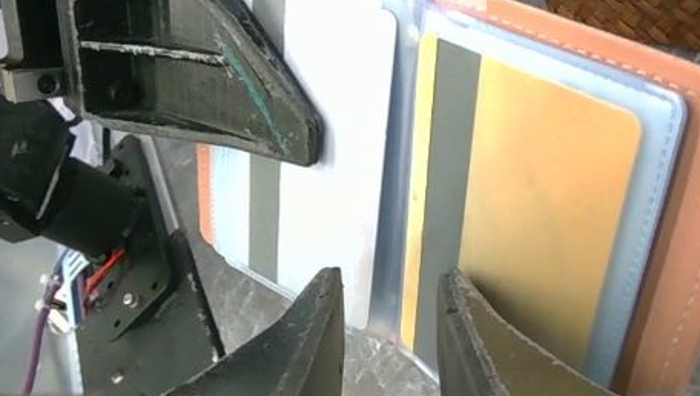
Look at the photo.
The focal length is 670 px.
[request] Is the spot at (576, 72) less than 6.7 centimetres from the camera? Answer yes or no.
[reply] No.
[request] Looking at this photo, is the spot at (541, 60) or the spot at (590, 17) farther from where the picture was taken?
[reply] The spot at (590, 17).
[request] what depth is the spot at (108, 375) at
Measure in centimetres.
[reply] 46.0 centimetres.
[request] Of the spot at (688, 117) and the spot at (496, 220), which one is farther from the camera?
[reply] The spot at (496, 220).
